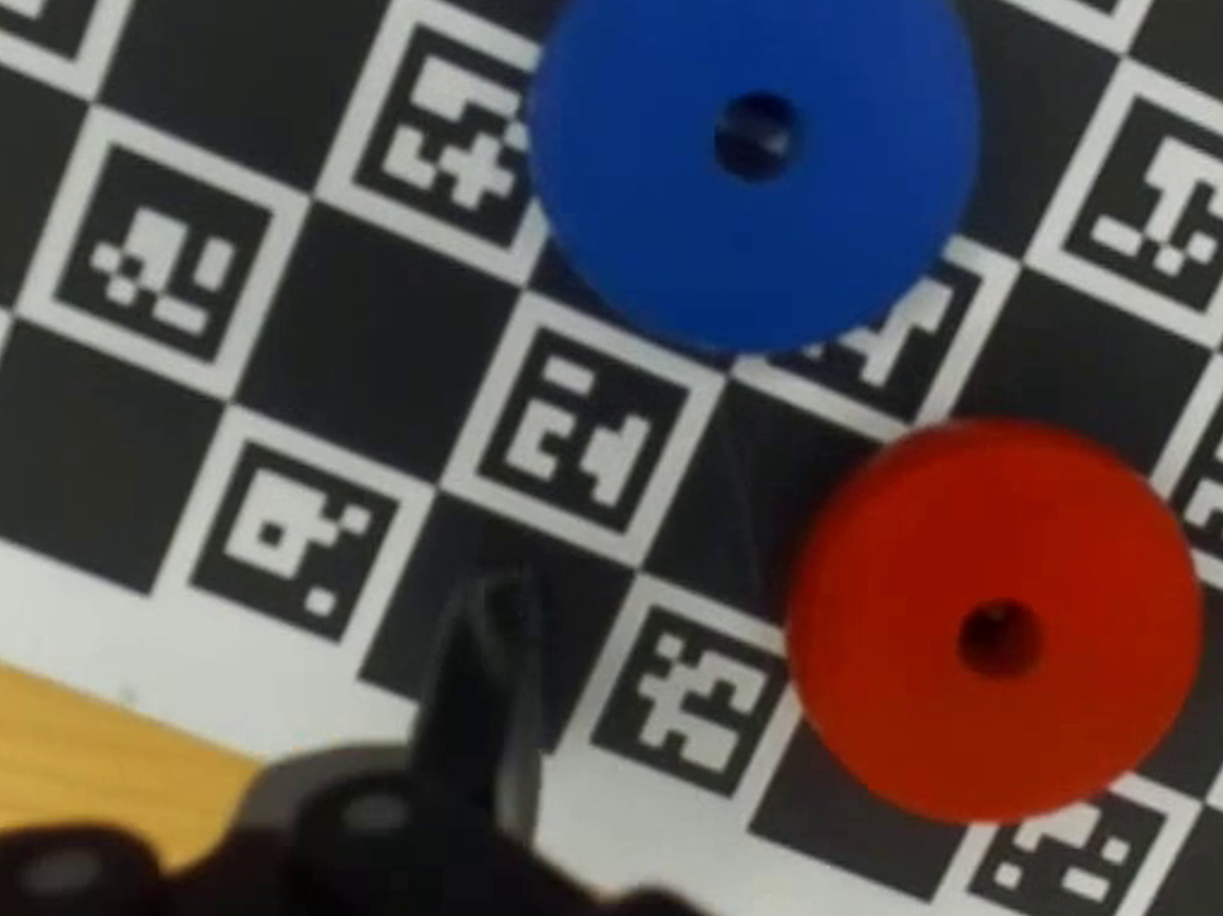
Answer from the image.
Loading items starting from the right side of the image, is the blue disc located at x=754, y=39 loaded after or before the red disc located at x=974, y=555?
=> after
Is it false that the checkered board located at x=171, y=29 sits left of the photo's centre?
=> no
Hooking the red disc located at x=974, y=555 and towing it leftward across the picture would take it which way, away from the centre or toward the centre?
=> toward the centre
